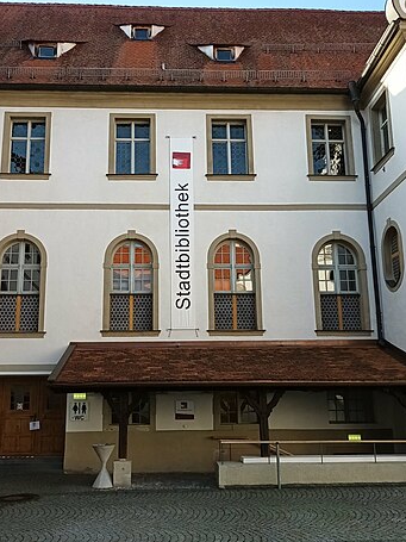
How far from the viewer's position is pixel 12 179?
1542 centimetres

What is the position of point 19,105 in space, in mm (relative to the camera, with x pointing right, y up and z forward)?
(-4679, 4224, 15880)

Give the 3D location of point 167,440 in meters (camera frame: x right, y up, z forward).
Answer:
(-0.82, -3.86, 14.36)

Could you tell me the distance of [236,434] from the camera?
14.5 metres

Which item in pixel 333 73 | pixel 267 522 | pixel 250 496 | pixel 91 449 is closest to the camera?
pixel 267 522

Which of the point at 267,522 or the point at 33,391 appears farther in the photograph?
the point at 33,391

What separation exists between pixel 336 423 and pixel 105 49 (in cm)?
1211

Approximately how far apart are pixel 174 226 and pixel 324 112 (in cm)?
502

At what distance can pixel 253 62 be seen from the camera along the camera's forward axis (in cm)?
1800

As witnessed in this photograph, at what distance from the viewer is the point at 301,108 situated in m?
16.4

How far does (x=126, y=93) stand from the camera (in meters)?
16.0

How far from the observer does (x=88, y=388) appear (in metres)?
12.3

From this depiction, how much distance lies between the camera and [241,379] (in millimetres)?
12733

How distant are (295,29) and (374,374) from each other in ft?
40.5

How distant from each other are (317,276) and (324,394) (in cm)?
284

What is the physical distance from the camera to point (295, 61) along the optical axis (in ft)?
59.7

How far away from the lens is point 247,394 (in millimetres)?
12880

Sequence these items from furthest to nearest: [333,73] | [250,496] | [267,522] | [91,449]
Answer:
1. [333,73]
2. [91,449]
3. [250,496]
4. [267,522]

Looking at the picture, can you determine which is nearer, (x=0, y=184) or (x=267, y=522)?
(x=267, y=522)

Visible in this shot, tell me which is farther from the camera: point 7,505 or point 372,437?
point 372,437

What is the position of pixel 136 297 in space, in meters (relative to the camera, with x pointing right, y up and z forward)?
(-1.62, -0.63, 15.19)

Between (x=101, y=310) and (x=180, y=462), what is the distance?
3.95 m

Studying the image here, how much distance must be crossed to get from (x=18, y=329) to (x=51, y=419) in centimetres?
241
